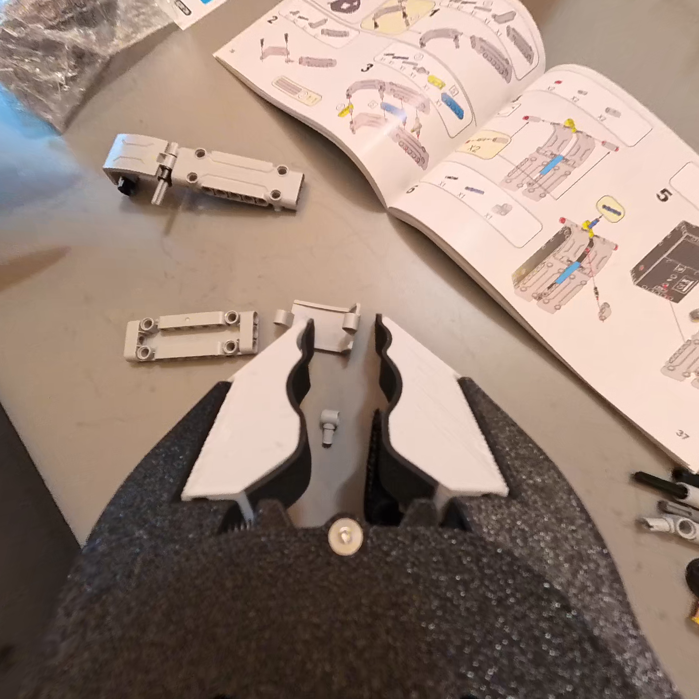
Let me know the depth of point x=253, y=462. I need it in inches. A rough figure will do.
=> 3 inches.
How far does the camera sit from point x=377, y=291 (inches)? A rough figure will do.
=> 6 inches.
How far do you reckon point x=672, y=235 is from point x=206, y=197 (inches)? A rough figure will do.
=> 10 inches.
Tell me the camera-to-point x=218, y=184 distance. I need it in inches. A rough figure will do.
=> 7 inches.
